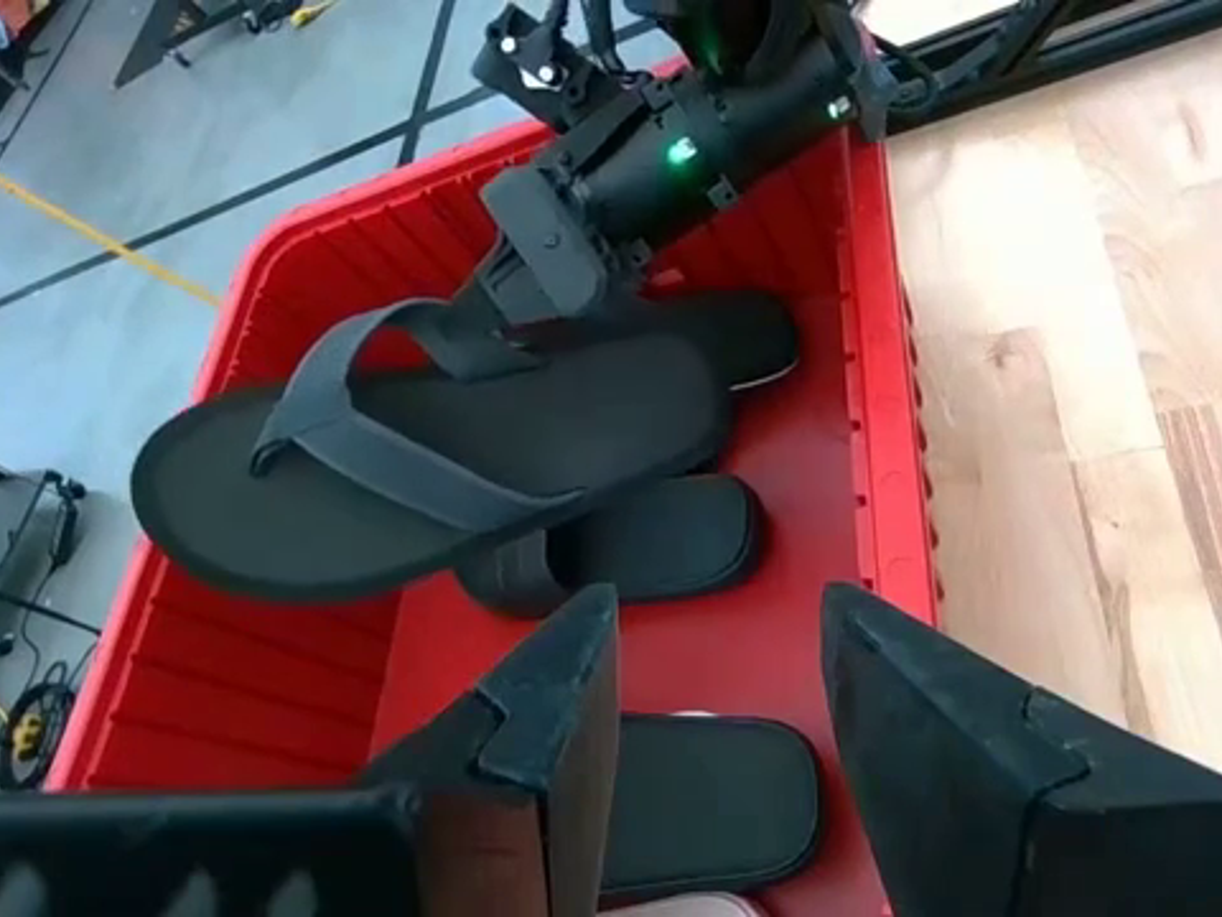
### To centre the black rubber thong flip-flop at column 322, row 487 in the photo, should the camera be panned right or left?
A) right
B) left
B

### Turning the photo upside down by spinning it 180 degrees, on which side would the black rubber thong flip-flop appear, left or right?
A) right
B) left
A

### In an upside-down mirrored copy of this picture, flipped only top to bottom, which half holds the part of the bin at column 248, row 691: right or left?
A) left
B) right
A

